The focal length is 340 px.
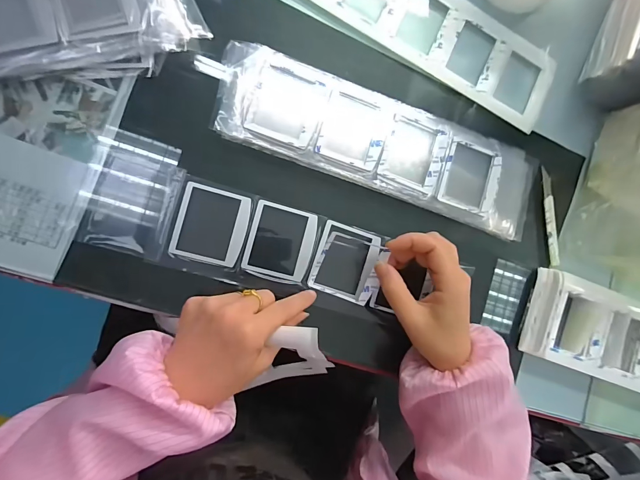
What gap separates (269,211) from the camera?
0.32m

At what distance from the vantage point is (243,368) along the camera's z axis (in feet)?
0.86

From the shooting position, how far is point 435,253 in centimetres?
28.0

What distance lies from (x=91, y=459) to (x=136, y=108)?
0.28m

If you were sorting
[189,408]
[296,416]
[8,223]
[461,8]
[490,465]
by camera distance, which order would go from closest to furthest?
[189,408], [8,223], [490,465], [461,8], [296,416]

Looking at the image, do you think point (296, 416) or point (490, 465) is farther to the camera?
point (296, 416)

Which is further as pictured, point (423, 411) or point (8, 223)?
point (423, 411)

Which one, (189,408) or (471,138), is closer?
(189,408)

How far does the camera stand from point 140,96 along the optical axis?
309mm

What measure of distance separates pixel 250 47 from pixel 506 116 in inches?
10.90

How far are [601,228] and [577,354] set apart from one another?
13.2 cm

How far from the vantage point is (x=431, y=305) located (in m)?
0.28

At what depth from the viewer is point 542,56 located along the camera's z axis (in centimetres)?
37.7

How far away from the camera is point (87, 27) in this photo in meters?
0.28

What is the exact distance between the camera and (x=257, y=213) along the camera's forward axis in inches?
12.60

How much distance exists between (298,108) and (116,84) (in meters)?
0.16

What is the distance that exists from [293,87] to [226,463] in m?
0.37

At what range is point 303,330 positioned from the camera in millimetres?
271

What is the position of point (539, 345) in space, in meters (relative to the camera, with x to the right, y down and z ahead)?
(0.228, 0.110, 0.356)

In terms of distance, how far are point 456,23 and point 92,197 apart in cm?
39.8

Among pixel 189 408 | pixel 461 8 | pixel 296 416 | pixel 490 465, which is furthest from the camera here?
pixel 296 416

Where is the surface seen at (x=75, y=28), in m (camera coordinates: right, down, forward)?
(-0.201, -0.173, 0.281)

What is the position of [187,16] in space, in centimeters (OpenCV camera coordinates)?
(-11.8, -20.0, 30.6)
